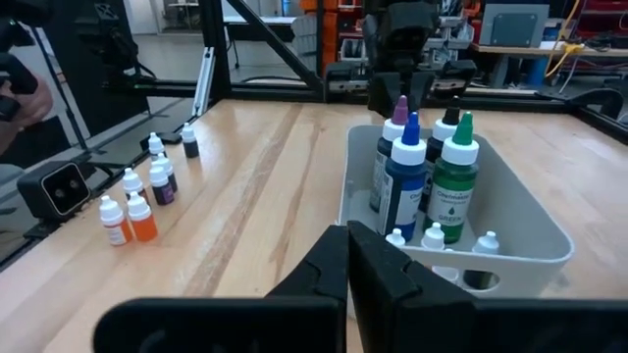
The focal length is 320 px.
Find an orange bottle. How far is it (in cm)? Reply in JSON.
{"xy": [140, 215], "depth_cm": 29.1}
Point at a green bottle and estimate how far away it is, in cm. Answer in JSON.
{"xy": [456, 168], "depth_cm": 25.7}
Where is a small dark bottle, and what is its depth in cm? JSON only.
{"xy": [444, 130], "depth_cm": 28.8}
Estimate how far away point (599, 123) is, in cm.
56.7
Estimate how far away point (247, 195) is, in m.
0.373
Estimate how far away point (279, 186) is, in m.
0.389
